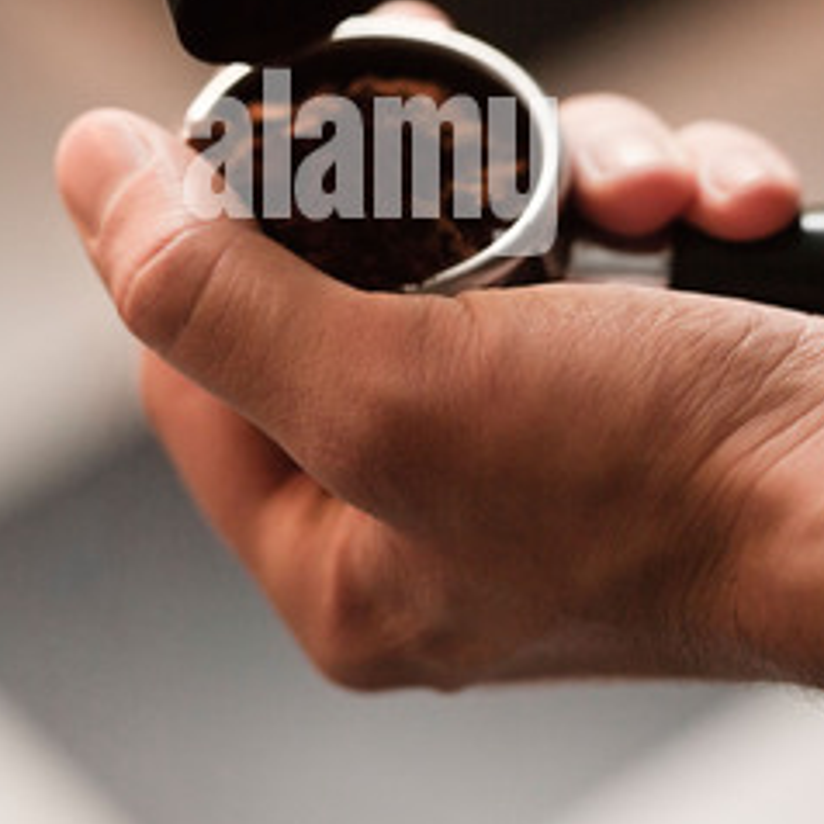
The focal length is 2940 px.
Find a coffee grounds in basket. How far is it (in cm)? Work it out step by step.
Pixel: (420, 212)
Edges: (195, 147), (521, 195)
Apparent size = √((521 - 195)² + (195 - 147)²) = 330 px
Physical size ≈ 5.9 cm
Distance = focal length × physical size / apparent size = 2940 × 5.9 / 330 = 52.6 cm
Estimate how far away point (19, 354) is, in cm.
76.0
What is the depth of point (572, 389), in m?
0.495
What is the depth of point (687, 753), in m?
0.675
